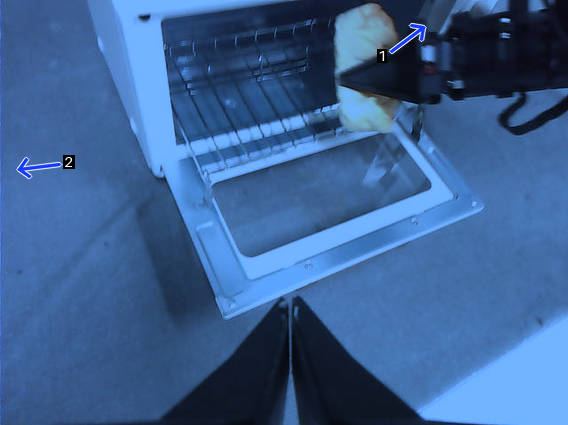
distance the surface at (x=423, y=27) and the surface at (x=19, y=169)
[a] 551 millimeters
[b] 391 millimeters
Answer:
b
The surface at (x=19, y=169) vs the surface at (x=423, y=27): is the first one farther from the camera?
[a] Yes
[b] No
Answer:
a
